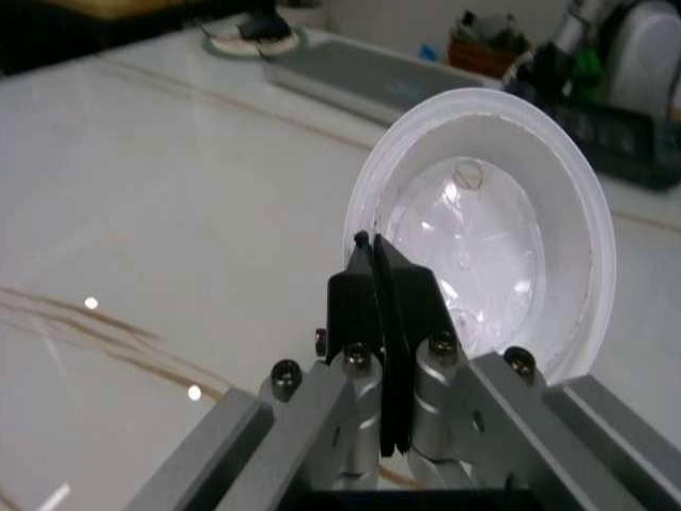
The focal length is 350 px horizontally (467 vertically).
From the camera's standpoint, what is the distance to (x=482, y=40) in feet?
6.318

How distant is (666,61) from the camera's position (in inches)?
28.54

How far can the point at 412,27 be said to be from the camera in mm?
2320

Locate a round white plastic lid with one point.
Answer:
(484, 239)

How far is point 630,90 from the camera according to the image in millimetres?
746

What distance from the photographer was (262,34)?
0.629 meters

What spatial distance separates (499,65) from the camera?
73.44 inches

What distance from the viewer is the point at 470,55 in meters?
1.945

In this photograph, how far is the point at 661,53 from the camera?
72.1 cm
